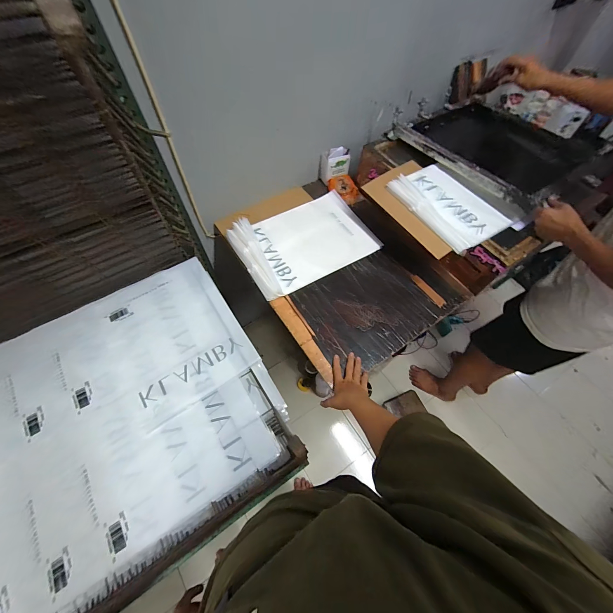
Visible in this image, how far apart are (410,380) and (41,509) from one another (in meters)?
1.466

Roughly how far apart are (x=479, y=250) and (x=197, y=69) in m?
0.900

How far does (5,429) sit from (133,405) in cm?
27.2

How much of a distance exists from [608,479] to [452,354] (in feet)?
2.926

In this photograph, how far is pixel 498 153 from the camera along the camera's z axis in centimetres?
105.6

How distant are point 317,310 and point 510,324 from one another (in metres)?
0.784

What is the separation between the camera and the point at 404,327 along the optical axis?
2.608 feet

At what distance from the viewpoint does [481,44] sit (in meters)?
1.108

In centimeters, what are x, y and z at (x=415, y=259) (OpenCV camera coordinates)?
(35.3, -15.3, 90.8)

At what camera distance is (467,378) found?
145.0cm

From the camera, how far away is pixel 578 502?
4.365 ft

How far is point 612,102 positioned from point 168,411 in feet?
5.615

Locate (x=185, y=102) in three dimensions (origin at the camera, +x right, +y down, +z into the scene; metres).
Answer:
(-0.333, -0.560, 0.769)

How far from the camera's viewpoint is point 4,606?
1.623 ft

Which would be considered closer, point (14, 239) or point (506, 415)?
point (14, 239)

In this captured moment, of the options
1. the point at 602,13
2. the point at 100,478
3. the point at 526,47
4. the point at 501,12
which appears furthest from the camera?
the point at 602,13

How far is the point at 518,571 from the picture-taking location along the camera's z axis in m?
0.161

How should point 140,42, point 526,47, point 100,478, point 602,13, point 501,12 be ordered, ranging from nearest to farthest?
point 100,478 < point 140,42 < point 501,12 < point 526,47 < point 602,13

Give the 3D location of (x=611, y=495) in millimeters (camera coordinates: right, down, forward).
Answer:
(1440, 894, 1321)

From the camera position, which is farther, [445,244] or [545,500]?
[545,500]

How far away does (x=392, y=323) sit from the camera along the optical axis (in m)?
0.799

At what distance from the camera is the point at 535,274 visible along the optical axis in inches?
63.27

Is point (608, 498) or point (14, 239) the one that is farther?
point (608, 498)
